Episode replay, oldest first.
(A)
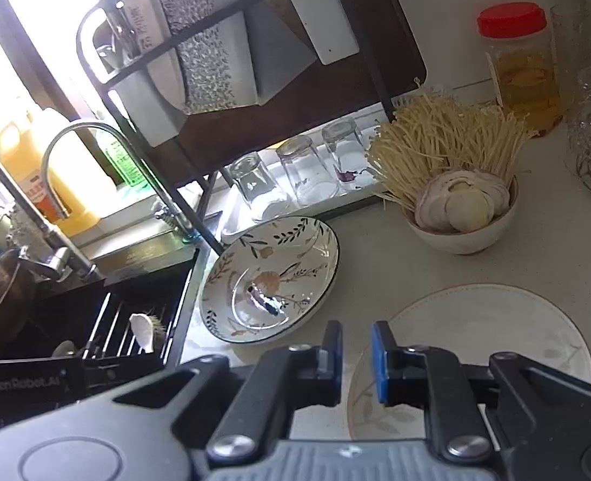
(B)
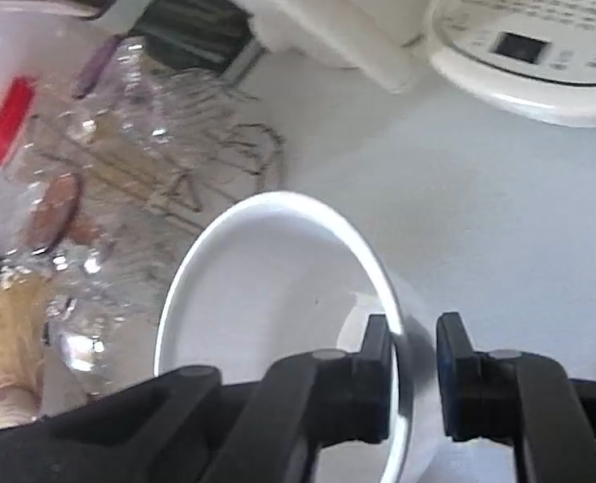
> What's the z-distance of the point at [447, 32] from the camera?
Around 0.298m
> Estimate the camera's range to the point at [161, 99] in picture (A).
Around 0.417m
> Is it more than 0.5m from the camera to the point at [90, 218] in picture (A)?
Yes
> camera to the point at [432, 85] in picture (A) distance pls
Around 0.525m
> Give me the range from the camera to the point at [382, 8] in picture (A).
Around 0.410m
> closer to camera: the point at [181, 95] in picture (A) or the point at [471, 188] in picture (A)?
The point at [471, 188] in picture (A)
